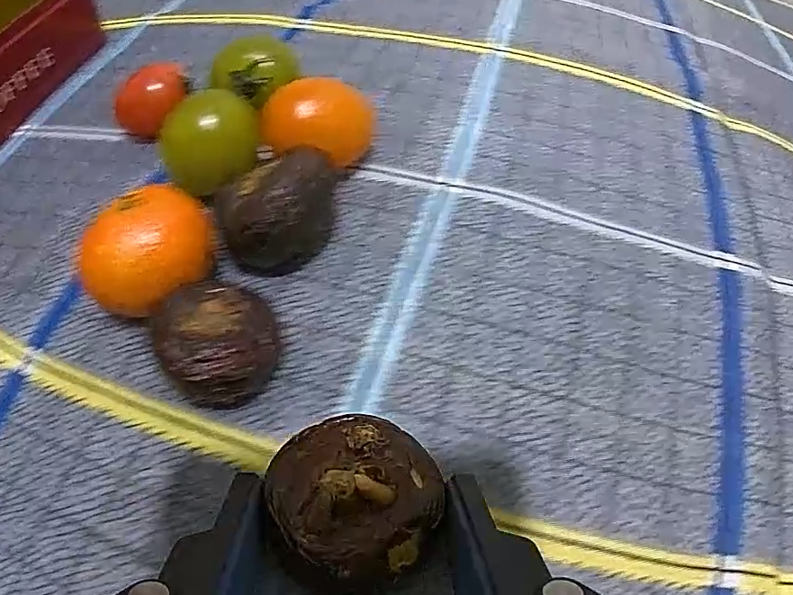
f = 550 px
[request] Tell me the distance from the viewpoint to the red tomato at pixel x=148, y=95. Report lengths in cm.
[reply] roughly 19.0 cm
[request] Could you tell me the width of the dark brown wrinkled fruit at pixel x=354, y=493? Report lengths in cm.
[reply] roughly 3.6 cm
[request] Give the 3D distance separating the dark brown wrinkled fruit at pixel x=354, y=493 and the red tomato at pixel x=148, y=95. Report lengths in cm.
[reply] roughly 17.3 cm
